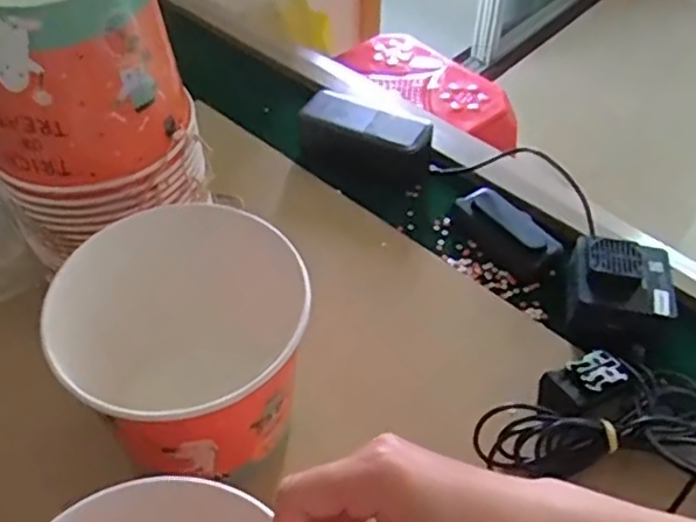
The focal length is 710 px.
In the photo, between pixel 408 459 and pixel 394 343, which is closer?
pixel 408 459

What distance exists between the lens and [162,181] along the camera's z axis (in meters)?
0.53

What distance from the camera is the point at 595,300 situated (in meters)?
0.55

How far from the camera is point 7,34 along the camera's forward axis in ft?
1.39

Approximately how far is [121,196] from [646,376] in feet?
1.34

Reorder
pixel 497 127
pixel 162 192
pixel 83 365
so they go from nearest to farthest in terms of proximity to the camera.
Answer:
1. pixel 83 365
2. pixel 162 192
3. pixel 497 127

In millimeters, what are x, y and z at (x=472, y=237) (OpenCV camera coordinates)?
(114, -22, 656)

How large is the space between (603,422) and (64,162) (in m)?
0.41

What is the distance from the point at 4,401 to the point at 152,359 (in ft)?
0.48

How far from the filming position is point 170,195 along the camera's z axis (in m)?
0.55

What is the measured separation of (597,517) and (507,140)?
79.1cm

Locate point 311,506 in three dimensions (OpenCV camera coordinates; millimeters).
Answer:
(-15, 104, 299)

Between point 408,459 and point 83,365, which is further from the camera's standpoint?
point 83,365

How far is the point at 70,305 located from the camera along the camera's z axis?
456 millimetres

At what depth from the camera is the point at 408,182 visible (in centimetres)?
70.6

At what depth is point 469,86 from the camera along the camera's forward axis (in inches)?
43.76

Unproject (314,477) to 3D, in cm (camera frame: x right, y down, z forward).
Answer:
(-1.4, 9.2, 30.0)

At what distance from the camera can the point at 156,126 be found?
0.51 meters

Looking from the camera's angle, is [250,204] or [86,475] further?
[250,204]

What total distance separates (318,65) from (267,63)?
0.204ft

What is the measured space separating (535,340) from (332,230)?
205 mm

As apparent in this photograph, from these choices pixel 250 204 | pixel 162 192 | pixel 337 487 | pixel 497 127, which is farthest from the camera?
pixel 497 127

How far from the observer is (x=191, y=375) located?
1.630 feet
